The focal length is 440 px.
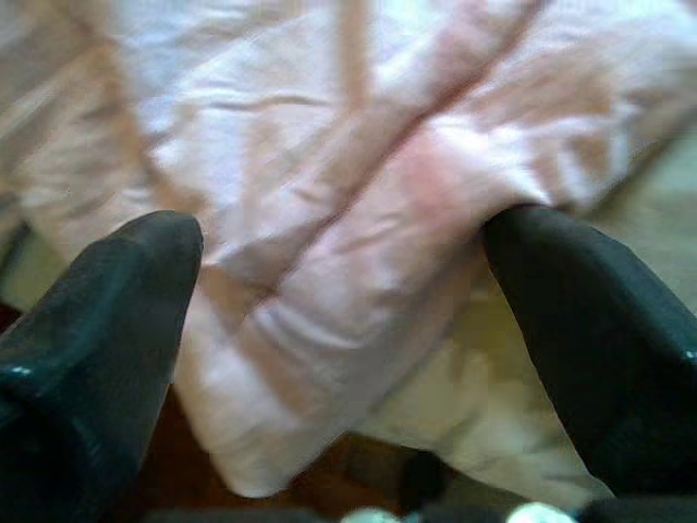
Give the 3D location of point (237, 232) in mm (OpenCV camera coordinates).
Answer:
(-27, -7, 114)

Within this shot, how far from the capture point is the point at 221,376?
4.86 inches

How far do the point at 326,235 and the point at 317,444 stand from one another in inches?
2.41

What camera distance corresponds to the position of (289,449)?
0.410ft

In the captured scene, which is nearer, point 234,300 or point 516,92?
point 516,92

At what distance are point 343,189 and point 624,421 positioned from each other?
0.232 ft

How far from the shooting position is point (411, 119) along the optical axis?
0.100 meters

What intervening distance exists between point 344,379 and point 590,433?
0.060 metres

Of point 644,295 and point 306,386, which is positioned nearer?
point 644,295

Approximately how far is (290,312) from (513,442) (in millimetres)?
66

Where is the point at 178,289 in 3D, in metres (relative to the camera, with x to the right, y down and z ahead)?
(-0.033, 0.006, 0.087)

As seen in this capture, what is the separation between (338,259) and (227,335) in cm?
4.4

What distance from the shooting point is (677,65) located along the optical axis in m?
0.083

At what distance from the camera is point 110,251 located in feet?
0.235

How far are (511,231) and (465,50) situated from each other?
0.042 metres

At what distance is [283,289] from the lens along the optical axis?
11.3cm

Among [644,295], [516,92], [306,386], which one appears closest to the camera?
[644,295]

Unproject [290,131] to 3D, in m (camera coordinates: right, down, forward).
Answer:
(-0.014, -0.033, 0.115)

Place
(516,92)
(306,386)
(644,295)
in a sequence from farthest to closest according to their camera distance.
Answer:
(306,386) > (516,92) > (644,295)

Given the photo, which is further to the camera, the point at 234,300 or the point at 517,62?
the point at 234,300

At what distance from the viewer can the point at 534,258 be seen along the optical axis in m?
0.079

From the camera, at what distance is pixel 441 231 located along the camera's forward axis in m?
0.093

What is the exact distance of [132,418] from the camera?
68mm
